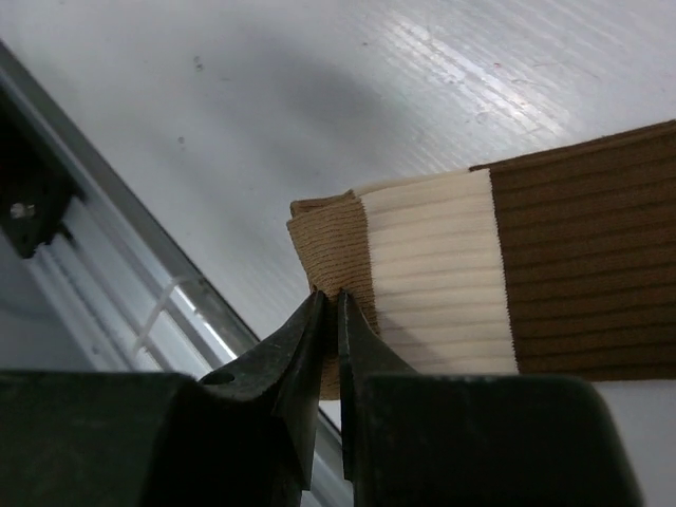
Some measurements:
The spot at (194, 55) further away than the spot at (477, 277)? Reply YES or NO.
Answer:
YES
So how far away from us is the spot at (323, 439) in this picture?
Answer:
7.5in
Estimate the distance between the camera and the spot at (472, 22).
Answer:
6.1in
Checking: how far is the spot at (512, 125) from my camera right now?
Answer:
5.9in
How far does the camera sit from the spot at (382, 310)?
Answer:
6.1in
